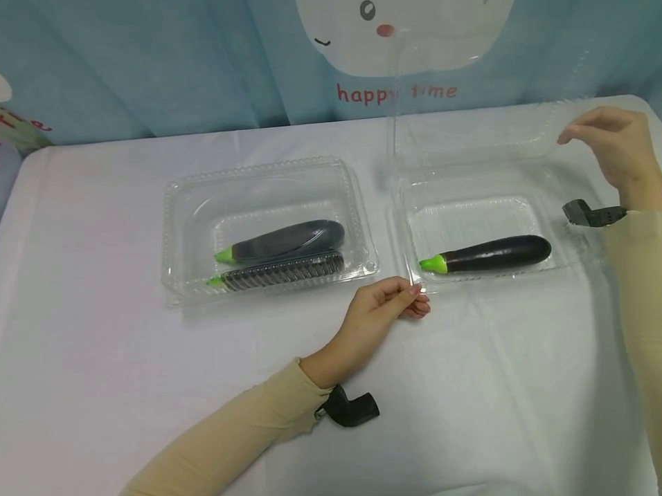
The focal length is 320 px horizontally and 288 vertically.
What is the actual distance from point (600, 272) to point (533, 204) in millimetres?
131

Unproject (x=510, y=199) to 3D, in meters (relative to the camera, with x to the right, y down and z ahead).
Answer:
(0.258, -0.079, 0.431)

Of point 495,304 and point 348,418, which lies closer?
point 348,418

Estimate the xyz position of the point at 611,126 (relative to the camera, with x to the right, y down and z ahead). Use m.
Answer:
(0.328, -0.161, 0.334)

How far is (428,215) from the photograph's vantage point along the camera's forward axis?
436mm

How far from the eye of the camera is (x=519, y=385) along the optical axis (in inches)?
13.15

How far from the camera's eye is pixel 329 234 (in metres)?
0.396

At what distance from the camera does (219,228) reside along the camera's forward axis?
457 millimetres

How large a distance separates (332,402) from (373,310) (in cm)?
10.5

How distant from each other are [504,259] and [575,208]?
0.109 meters

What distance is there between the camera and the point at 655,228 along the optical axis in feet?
0.924

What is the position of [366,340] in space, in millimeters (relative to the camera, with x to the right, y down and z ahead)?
(34, 97, 305)

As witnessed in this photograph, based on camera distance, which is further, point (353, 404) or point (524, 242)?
point (524, 242)

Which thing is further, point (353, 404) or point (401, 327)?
point (401, 327)

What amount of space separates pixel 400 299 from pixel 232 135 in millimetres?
408

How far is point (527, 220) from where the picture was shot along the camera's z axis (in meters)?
0.416

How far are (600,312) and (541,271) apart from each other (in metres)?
0.086

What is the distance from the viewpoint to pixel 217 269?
42.4 centimetres

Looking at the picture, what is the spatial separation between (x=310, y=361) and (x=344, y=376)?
37 millimetres

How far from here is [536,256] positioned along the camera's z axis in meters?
0.366

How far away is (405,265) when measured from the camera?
0.410 m
